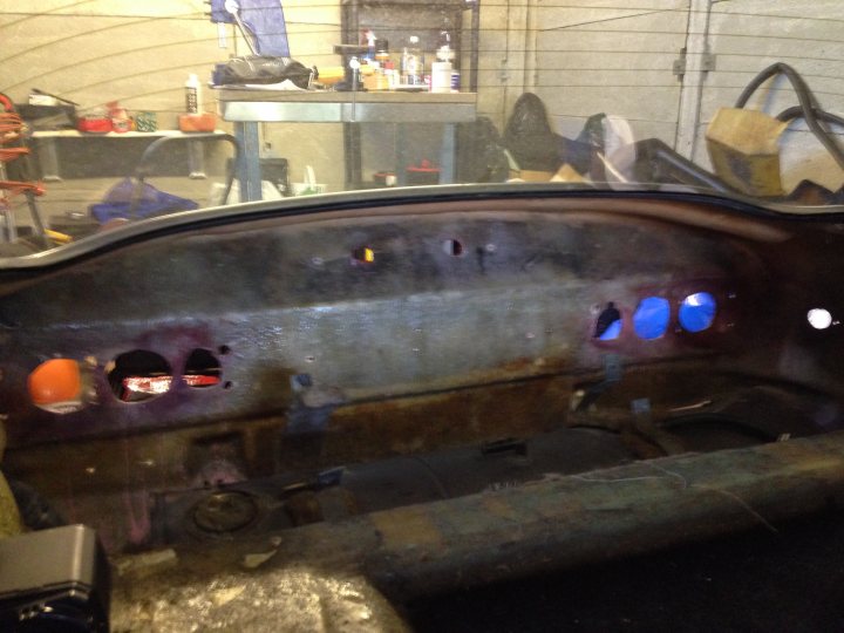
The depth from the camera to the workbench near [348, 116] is 14.4 feet.
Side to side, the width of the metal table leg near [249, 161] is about 0.3 feet.
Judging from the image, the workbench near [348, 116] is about 3.7 feet long.
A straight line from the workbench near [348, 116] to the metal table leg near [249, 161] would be 1.9 feet long.
